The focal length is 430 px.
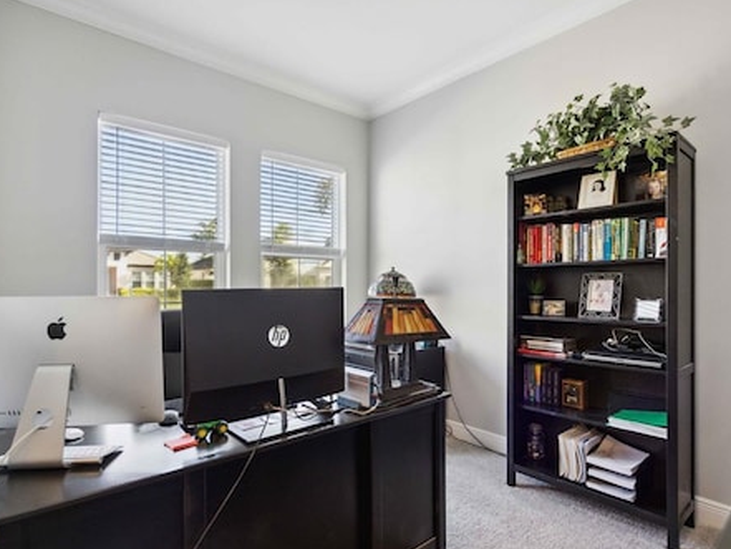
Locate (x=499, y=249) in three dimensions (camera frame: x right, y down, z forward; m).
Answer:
(1.00, -0.18, 3.21)

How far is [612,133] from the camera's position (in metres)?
2.27

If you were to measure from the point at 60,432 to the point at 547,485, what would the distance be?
2586mm

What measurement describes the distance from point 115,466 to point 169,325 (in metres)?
0.89

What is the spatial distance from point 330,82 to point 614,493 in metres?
3.61

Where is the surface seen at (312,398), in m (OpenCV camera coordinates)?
(-0.19, 0.44, 1.54)

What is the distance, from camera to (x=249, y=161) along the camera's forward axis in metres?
3.60

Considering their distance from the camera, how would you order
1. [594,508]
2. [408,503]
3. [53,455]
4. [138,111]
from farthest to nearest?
[138,111], [594,508], [408,503], [53,455]

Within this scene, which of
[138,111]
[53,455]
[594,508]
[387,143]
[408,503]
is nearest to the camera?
[53,455]

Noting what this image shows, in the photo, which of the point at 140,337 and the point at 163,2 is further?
the point at 163,2

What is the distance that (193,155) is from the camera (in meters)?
3.36

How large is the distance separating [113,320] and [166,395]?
92cm

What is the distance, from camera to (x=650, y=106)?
2.46 meters

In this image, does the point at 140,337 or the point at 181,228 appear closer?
the point at 140,337

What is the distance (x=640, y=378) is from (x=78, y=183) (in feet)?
11.9

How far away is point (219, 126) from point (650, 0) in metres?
2.97

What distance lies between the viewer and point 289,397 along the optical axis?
1.50 meters

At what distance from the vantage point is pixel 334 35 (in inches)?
122

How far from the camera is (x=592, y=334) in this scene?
267cm

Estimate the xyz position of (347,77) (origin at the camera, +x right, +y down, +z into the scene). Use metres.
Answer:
(-0.15, -1.67, 3.72)

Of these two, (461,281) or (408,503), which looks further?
(461,281)

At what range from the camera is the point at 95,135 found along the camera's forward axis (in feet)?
9.55

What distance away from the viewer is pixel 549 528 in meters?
2.21
